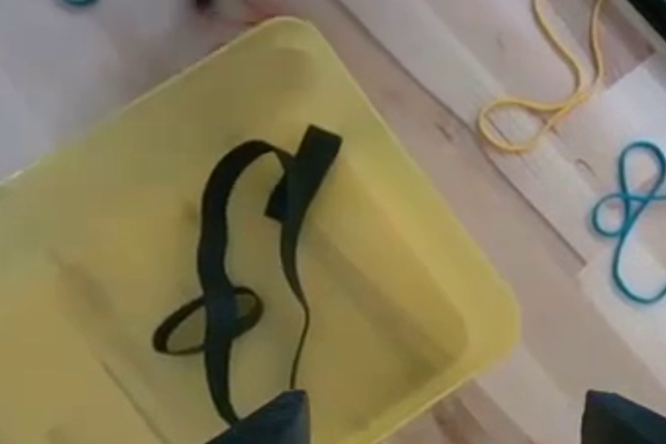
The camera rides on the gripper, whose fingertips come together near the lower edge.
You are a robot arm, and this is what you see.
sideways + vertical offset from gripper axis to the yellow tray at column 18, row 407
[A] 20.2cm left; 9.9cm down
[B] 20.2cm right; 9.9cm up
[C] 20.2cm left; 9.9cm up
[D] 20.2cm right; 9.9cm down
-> A
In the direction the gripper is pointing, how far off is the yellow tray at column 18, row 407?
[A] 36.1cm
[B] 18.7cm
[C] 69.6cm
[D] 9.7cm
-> B
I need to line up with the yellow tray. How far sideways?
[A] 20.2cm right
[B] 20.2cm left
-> B
